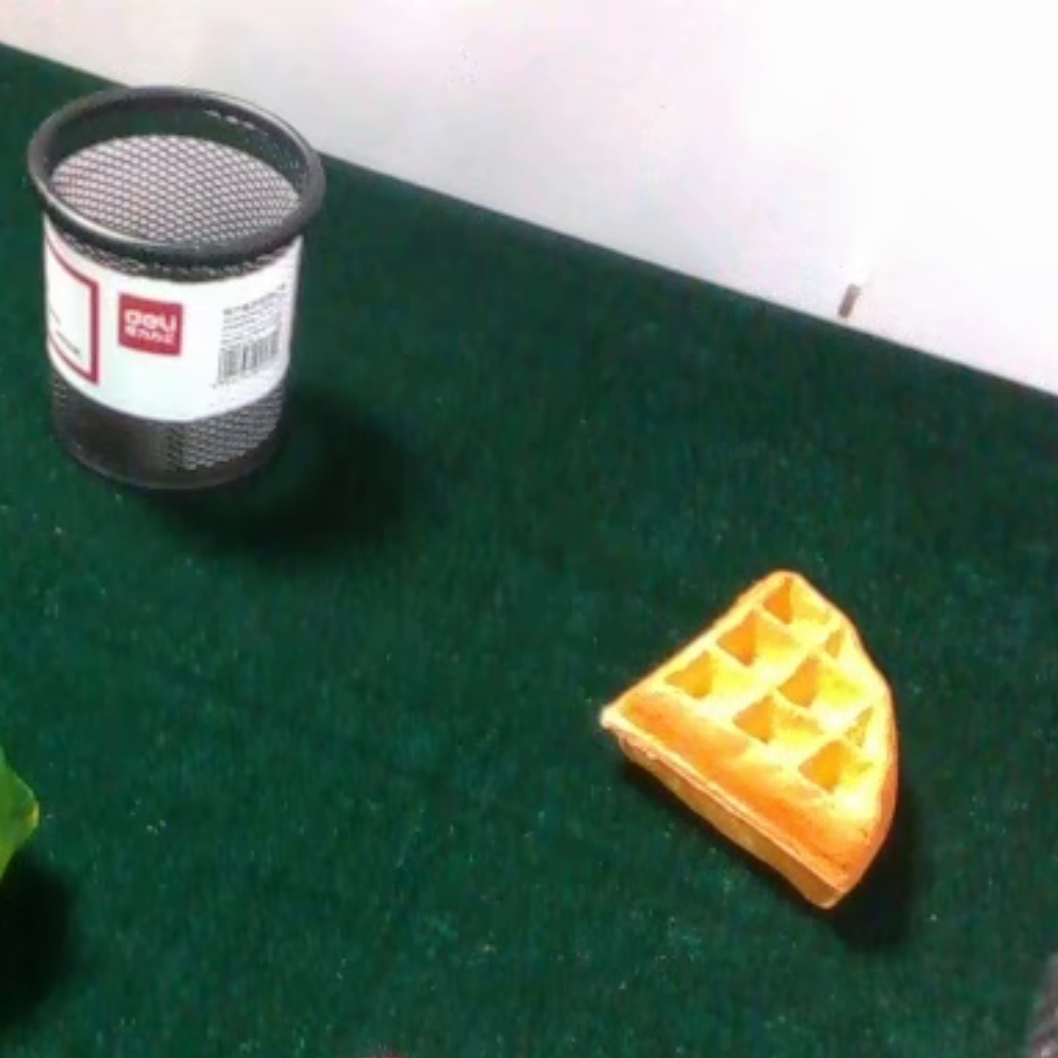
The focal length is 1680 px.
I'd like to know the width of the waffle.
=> Approx. 0.077 meters.
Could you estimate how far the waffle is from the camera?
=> Approx. 0.476 meters.
